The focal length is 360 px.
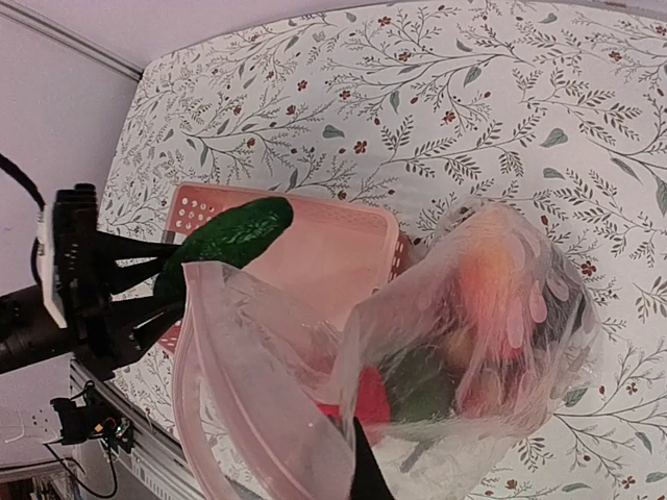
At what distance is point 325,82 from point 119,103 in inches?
23.96

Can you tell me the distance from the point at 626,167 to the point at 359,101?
315 mm

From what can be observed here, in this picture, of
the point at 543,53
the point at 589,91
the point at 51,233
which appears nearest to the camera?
the point at 51,233

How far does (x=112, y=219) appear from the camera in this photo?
25.33 inches

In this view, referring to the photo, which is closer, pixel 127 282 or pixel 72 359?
pixel 127 282

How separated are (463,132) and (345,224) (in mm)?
161

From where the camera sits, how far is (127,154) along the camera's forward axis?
65.4 cm

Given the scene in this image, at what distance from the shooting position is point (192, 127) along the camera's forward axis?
555 millimetres

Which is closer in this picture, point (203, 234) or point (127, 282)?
point (203, 234)

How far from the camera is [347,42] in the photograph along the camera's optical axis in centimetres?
43.3

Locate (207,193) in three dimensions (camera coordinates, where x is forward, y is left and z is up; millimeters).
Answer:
(402, 151, 66)

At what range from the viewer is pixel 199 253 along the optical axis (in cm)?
22.2

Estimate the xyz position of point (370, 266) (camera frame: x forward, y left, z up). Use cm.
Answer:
(36.8, -3.7, -1.8)

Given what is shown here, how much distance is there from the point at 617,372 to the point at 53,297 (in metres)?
0.457

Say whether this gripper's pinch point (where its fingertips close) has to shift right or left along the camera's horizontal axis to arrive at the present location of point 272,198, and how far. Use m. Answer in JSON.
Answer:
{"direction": "left", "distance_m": 0.039}

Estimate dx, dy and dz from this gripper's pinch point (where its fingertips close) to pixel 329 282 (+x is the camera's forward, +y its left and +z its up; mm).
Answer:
(294, 7, 15)

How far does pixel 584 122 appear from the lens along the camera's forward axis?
28.8cm

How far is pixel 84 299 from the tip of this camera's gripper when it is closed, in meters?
0.195

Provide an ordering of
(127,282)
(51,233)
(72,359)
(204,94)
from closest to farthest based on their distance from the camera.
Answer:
(51,233)
(127,282)
(204,94)
(72,359)

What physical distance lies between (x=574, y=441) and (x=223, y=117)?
0.625 metres

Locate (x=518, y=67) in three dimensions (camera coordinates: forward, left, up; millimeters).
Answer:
(326, -205, 203)

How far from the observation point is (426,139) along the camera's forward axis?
1.198ft

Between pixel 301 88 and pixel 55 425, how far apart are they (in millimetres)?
694

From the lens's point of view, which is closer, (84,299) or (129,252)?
(84,299)

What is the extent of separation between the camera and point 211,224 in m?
0.223

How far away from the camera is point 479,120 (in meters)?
0.341

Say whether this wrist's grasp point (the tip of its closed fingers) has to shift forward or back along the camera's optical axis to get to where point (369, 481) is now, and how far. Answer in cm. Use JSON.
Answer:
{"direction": "back", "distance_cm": 3.2}
